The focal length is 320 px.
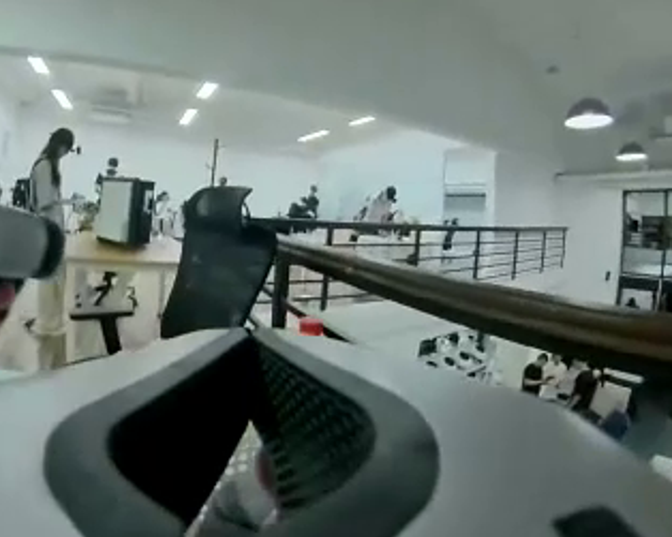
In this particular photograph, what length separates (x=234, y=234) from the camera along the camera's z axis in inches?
38.90

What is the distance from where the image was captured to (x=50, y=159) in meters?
1.536

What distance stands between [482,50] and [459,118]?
3.263ft

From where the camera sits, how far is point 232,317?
99.3 centimetres

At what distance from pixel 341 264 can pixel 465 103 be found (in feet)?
12.768

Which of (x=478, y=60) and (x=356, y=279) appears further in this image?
(x=478, y=60)

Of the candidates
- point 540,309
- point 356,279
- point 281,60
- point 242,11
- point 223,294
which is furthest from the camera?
point 281,60

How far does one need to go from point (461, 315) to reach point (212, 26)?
2700mm

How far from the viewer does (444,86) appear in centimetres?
343.6

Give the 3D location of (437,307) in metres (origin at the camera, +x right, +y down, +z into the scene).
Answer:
(0.192, 0.076, 0.633)

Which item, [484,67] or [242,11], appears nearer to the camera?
[242,11]

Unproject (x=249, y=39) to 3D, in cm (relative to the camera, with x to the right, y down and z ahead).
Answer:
(-67.1, -191.7, 215.7)

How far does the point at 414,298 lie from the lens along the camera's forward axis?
67.4cm

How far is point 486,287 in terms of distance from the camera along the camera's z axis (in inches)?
22.82

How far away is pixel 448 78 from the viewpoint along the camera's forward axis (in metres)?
3.412

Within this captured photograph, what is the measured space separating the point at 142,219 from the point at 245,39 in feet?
5.769

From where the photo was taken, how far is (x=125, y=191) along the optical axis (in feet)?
5.324

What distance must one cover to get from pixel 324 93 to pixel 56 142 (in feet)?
7.803

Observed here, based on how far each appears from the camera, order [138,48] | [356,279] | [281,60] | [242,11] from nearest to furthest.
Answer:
1. [356,279]
2. [138,48]
3. [242,11]
4. [281,60]

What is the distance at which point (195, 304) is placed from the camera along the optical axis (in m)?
1.088

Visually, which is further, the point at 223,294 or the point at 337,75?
the point at 337,75

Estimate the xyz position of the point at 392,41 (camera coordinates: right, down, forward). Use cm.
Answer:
(71.6, -231.2, 285.2)

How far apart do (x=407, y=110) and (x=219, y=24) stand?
7.302ft
